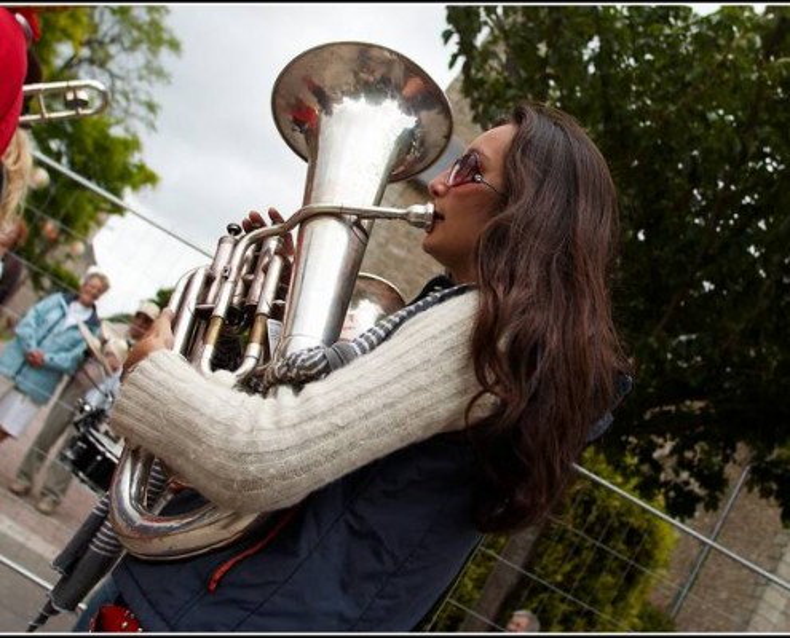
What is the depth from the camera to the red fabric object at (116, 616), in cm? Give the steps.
Opposite edges: (90, 629), (142, 629)
True size across the line of sight ≈ 8.1 cm
Size in pixels = 142 - 90 = 52 px
Focal length ≈ 1040 px
Depth = focal length × true size / size in pixels = 1040 × 8.1 / 52 = 162.0 cm
